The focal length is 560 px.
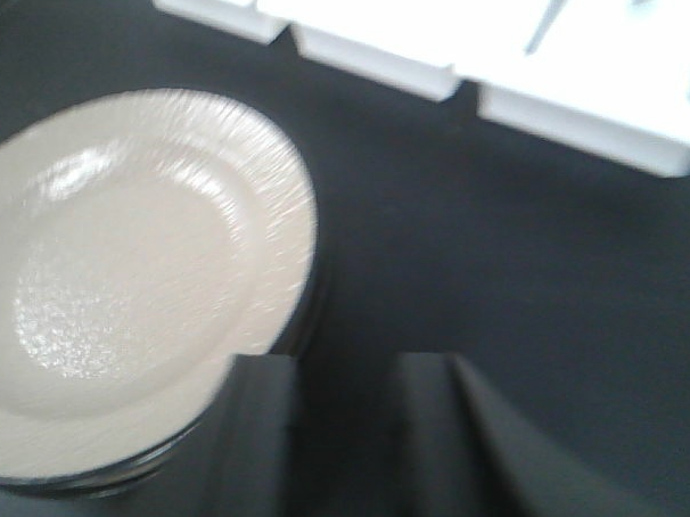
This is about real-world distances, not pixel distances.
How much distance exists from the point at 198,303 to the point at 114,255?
0.064 metres

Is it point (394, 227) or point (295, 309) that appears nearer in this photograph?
point (295, 309)

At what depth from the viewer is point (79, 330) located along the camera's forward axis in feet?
0.996

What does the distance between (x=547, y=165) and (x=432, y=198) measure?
8.1 centimetres

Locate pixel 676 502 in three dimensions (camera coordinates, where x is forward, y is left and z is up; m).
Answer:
(0.268, -0.155, -0.114)

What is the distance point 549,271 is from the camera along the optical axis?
339 mm

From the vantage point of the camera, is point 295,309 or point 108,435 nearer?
point 108,435

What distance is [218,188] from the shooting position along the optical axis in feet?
1.079

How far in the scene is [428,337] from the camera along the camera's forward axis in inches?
12.79

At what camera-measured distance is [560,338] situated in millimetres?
316

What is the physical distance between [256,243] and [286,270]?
3.3 cm

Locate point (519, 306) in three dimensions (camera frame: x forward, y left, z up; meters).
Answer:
(0.329, -0.101, -0.028)

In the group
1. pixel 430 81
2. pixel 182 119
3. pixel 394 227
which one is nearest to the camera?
pixel 182 119

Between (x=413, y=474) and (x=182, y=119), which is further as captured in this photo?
(x=182, y=119)

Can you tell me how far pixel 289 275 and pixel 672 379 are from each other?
0.676 ft

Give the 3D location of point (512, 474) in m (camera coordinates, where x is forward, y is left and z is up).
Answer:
(0.076, -0.022, -0.029)

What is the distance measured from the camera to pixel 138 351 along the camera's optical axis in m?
0.291

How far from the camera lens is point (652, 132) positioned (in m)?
0.315

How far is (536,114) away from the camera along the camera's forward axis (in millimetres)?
373

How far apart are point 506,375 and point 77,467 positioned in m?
0.211

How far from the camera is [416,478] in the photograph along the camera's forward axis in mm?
86

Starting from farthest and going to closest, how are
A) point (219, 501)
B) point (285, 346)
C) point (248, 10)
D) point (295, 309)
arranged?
1. point (248, 10)
2. point (285, 346)
3. point (295, 309)
4. point (219, 501)

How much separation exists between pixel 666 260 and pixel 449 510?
12.28 inches
